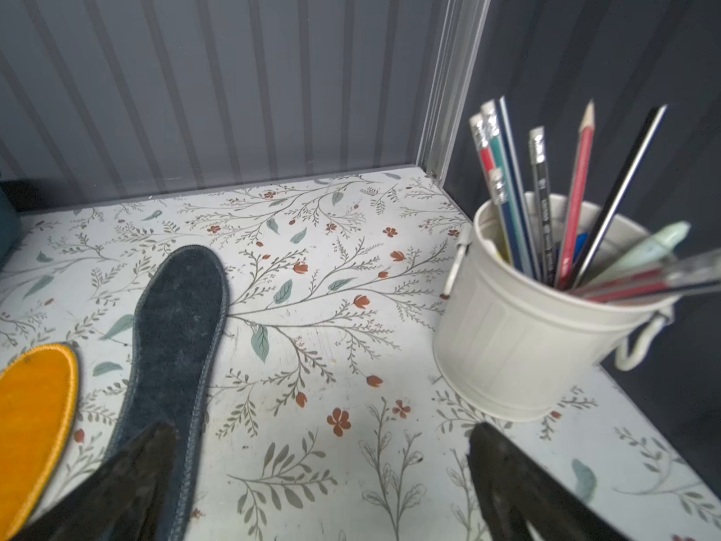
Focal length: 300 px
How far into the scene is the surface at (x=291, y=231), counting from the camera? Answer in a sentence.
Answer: Relative to the camera, the surface at (x=291, y=231) sits at a depth of 354 mm.
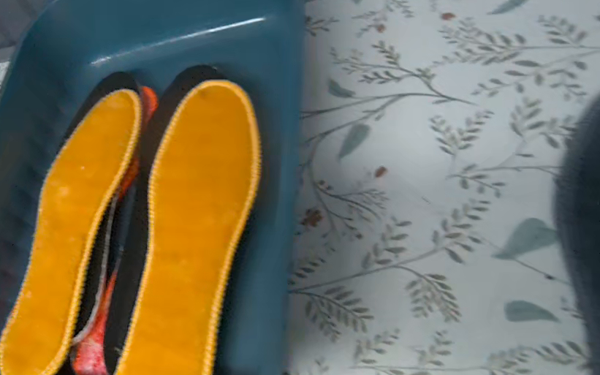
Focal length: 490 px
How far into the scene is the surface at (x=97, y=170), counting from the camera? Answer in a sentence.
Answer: Relative to the camera, the surface at (x=97, y=170) sits at a depth of 349 mm.
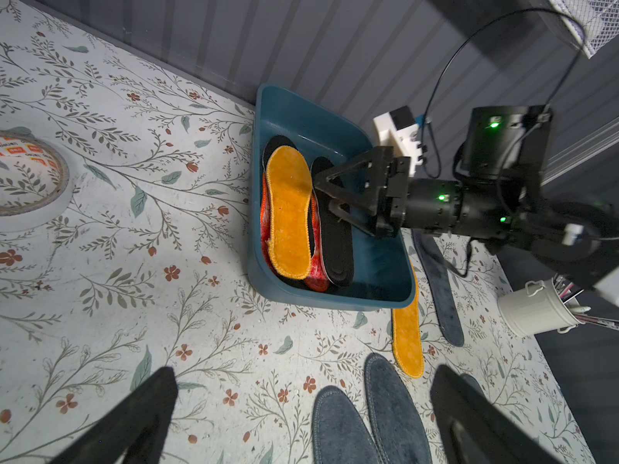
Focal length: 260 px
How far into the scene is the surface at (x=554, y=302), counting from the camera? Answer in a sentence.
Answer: Relative to the camera, the surface at (x=554, y=302) sits at a depth of 534 mm.
